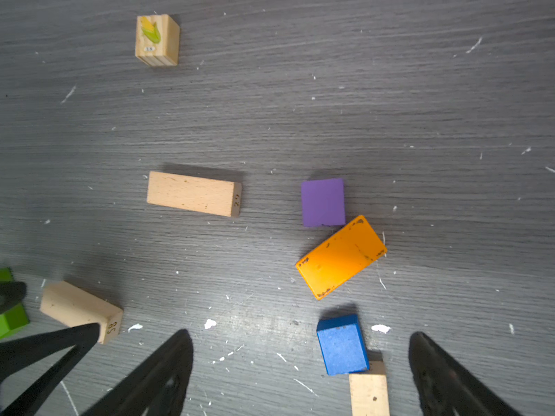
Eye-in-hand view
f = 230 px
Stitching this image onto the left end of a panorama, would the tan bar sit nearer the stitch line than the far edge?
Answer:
yes
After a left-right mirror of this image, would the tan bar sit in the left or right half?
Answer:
left
